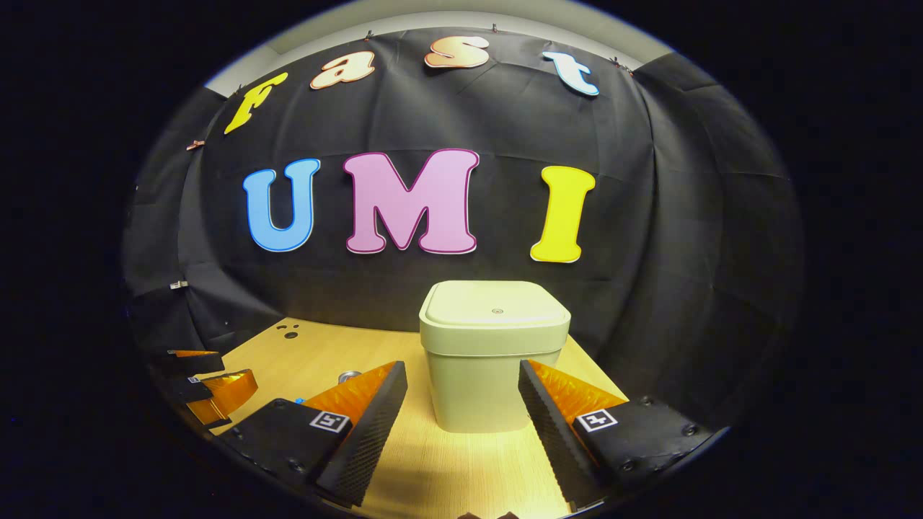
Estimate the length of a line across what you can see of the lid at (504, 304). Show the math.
Actual size ≈ 19.2 cm
Endpoints: (428, 303), (561, 305)
Size in pixels = √((561 - 428)² + (305 - 303)²) = 133 px
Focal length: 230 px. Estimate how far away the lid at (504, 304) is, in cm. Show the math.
Distance = focal length × actual size / size in pixels = 230 × 19.2 / 133 = 33.2 cm
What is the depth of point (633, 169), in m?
0.505
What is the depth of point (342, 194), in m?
0.529
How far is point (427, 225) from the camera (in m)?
0.574
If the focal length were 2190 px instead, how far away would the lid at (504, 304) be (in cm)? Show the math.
Distance = focal length × actual size / size in pixels = 2190 × 19.2 / 133 = 316.2 cm
